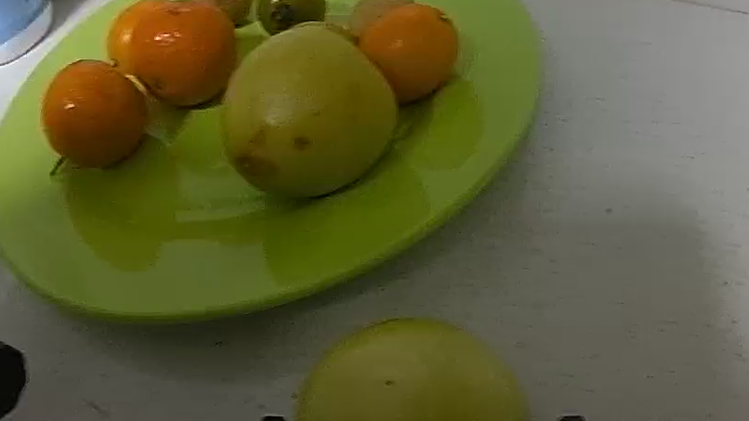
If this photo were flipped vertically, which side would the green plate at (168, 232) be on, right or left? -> left
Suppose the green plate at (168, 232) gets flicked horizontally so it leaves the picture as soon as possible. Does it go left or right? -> left
